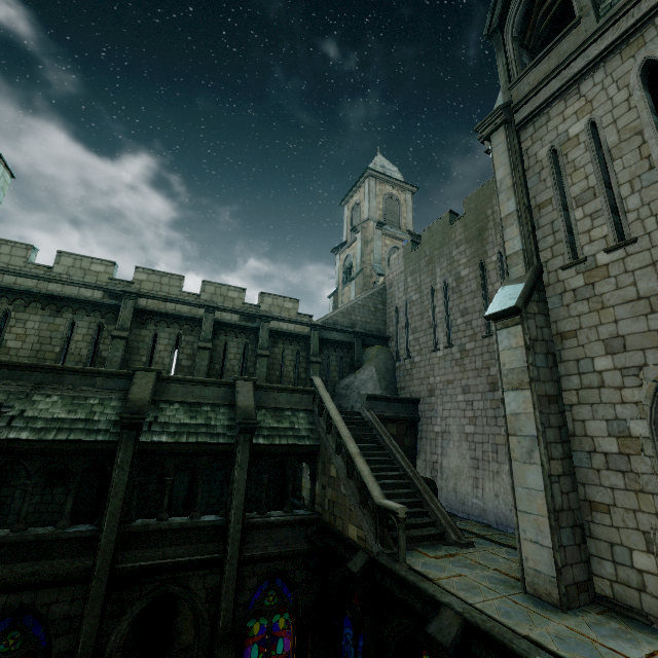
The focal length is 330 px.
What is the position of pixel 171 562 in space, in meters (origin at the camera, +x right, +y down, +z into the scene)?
(-4.67, 6.91, 9.73)

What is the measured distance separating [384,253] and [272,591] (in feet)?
80.2

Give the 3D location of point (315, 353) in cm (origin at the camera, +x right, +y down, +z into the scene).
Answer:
(-77, 134, 1830)

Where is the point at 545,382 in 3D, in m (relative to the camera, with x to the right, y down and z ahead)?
(5.00, 1.25, 7.60)

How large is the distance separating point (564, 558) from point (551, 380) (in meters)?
3.58

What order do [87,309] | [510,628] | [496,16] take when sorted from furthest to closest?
[87,309] → [496,16] → [510,628]

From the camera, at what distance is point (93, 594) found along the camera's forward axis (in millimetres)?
8797

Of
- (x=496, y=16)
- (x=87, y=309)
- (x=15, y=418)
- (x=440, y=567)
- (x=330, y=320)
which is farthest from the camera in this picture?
(x=330, y=320)

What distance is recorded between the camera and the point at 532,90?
9.52 m

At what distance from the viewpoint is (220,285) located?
17.1 m

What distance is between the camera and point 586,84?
839 cm

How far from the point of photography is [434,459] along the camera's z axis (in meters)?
14.9

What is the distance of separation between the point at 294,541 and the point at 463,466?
7.16m

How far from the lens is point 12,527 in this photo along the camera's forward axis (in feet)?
28.9

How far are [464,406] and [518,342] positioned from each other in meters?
7.11

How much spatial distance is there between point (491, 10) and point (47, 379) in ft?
63.5

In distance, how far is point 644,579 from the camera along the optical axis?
600 cm

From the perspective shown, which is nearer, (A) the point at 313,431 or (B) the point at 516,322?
(B) the point at 516,322

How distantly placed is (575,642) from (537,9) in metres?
17.9

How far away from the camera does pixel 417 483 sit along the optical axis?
11.5m

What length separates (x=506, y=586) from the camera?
23.4 feet

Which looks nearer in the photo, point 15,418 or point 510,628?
point 510,628

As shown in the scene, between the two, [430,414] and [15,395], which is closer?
[15,395]
